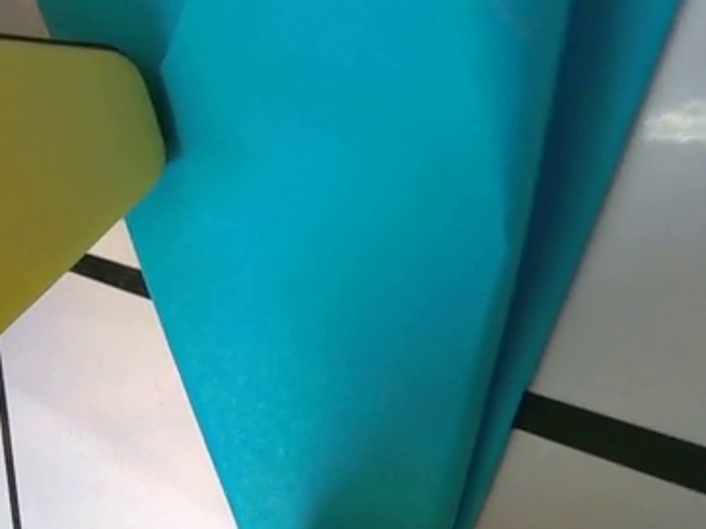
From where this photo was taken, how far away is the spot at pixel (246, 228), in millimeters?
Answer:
87
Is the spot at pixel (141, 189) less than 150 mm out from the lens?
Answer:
yes
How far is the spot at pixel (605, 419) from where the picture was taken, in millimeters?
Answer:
66
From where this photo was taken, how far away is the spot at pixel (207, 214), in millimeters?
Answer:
91
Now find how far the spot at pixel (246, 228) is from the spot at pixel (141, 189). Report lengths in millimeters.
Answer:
14
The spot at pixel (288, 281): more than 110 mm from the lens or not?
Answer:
no
